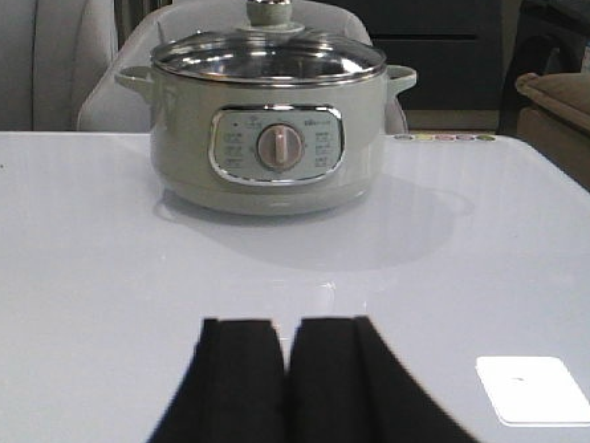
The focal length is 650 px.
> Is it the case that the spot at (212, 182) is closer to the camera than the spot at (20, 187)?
Yes
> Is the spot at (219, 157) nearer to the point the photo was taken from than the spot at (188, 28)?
Yes
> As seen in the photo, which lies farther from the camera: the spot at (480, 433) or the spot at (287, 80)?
The spot at (287, 80)
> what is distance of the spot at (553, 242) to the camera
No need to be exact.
0.62 meters
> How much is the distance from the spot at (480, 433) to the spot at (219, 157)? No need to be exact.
0.32 meters
